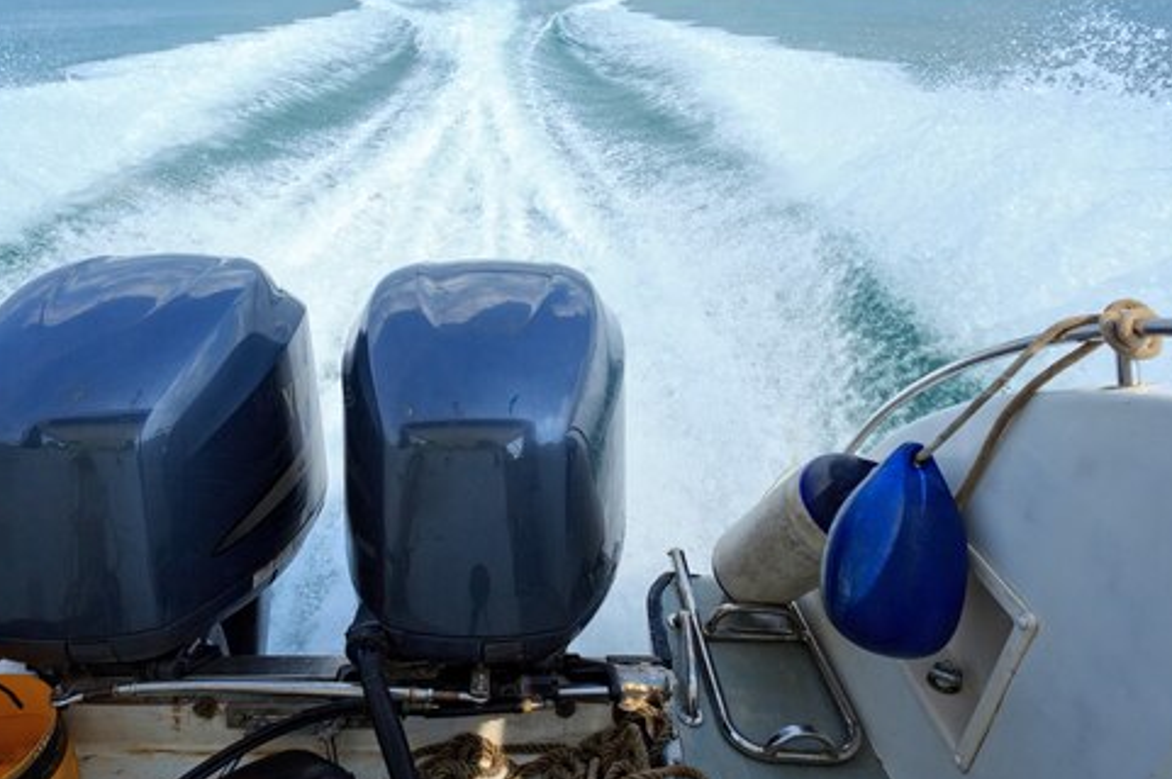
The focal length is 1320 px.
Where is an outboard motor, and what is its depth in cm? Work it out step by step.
Position in the image: (132, 456)
Edges: (25, 660), (235, 261)
Size in pixels = √((235 - 25)² + (660 - 261)²) = 451 px
Real size ≈ 69.5 cm
Distance from the camera = focal length · real size / size in pixels = 1320 · 69.5 / 451 = 203.4 cm
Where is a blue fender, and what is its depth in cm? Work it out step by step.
Position in the image: (897, 561)
Edges: (890, 656), (907, 444)
Size in pixels = √((907 - 890)² + (656 - 444)²) = 213 px
Real size ≈ 32.4 cm
Distance from the camera = focal length · real size / size in pixels = 1320 · 32.4 / 213 = 200.8 cm
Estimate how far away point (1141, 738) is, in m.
1.653
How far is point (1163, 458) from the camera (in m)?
1.747
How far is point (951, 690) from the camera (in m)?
2.112
